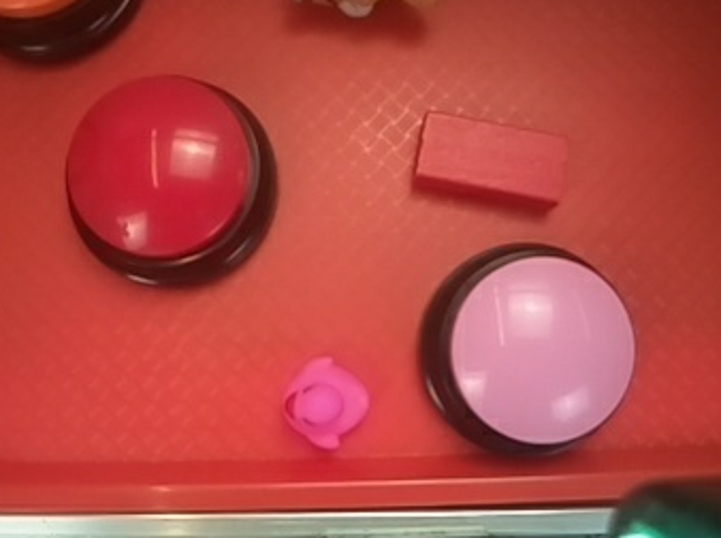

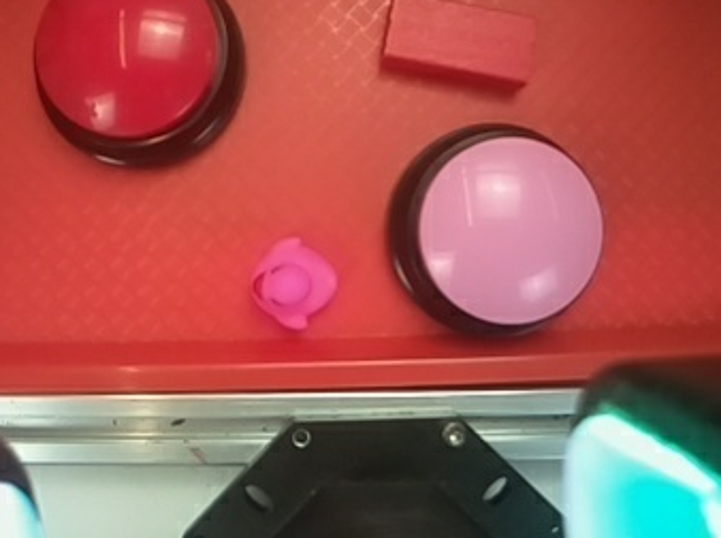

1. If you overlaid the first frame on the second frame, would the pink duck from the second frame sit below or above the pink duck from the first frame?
above
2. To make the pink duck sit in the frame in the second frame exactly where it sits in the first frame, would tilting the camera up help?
yes
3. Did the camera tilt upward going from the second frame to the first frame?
yes
